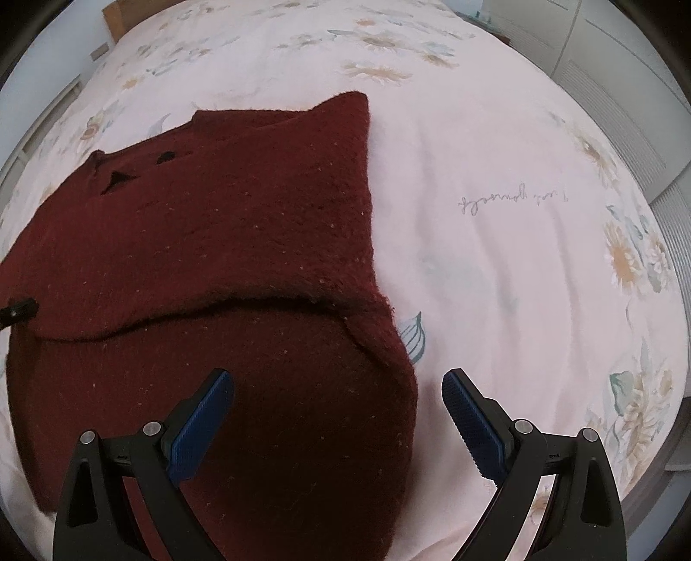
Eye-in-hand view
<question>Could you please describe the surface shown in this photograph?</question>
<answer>The surface is a bed covered with a pale sheet bearing a floral pattern.</answer>
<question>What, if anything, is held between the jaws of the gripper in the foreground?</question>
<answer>Nothing; the jaws are open.</answer>
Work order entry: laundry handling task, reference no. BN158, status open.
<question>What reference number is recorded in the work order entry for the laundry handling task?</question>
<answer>The recorded reference number is BN158.</answer>
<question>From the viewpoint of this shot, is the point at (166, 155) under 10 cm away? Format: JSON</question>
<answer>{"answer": false}</answer>
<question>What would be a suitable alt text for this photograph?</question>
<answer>A partly folded dark red cloth item lies on a pale floral sheet in front of an open gripper.</answer>
